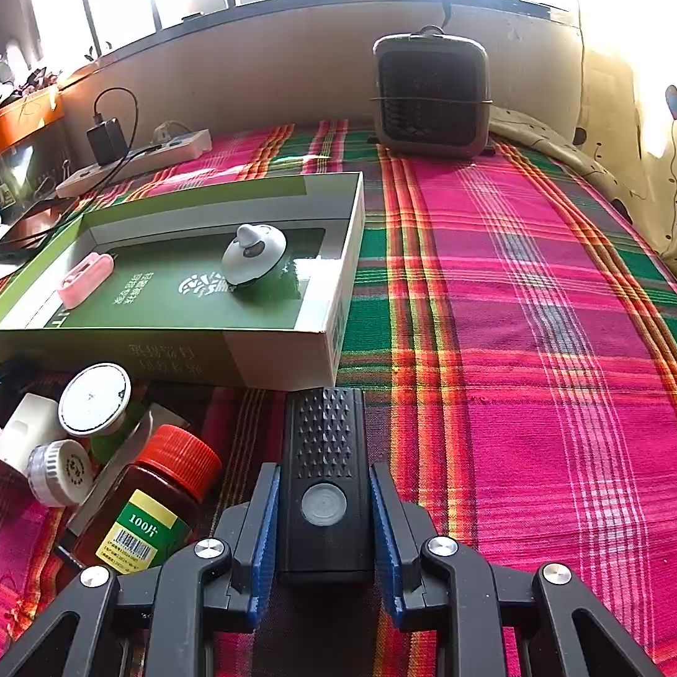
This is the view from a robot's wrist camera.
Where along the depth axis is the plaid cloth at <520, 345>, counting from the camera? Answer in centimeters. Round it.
16 centimeters.

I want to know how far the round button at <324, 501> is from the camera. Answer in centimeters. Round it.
11 centimeters.

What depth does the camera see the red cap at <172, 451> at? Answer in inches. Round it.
5 inches.

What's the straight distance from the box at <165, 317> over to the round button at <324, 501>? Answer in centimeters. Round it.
15 centimeters.

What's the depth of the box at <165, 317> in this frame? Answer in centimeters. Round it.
20 centimeters.

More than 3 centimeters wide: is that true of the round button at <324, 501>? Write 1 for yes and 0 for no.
0

